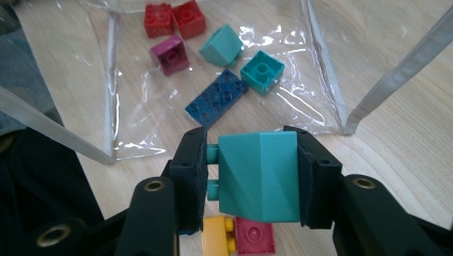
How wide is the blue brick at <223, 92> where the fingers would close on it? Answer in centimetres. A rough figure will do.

3

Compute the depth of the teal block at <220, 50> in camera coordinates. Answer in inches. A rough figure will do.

9

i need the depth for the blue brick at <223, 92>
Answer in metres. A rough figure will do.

0.24

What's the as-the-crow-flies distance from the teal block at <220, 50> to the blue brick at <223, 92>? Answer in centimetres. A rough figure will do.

4

